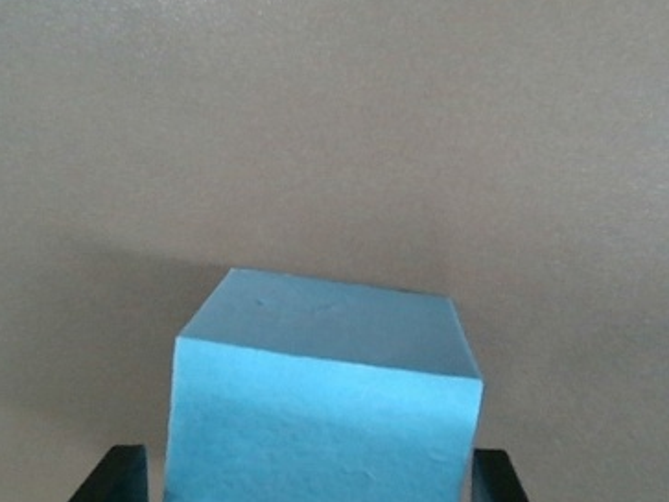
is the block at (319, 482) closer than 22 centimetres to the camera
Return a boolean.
True
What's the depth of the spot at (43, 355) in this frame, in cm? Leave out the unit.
20.2
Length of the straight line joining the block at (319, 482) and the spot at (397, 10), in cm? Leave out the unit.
11.4
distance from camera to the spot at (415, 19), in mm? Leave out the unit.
179
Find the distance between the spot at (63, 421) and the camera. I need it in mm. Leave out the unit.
206
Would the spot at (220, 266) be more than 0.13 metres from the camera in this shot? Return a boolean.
True
